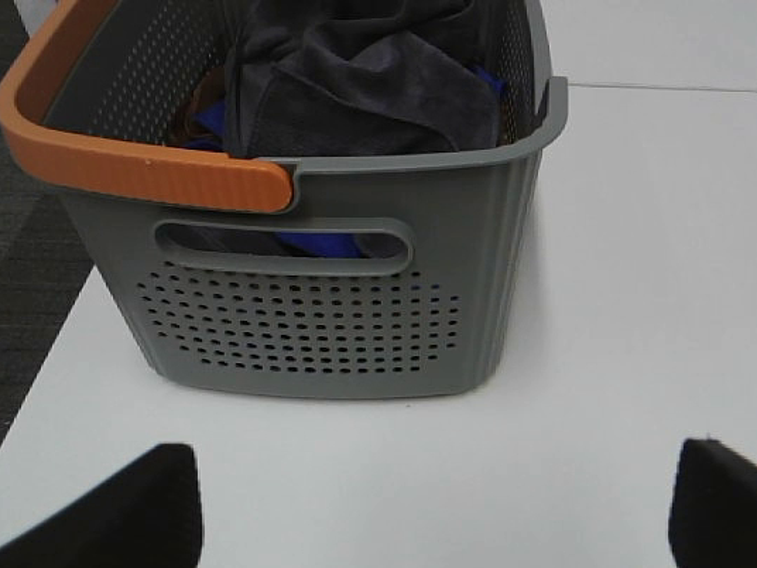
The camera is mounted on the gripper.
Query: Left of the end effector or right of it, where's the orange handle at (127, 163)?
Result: Left.
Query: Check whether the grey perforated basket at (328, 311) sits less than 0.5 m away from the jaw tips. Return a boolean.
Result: True
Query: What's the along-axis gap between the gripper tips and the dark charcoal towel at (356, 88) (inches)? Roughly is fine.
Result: 17 in.
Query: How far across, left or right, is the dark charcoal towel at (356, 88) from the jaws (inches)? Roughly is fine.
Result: Left by 2 in.
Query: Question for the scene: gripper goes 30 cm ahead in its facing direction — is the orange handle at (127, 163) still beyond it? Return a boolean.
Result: False
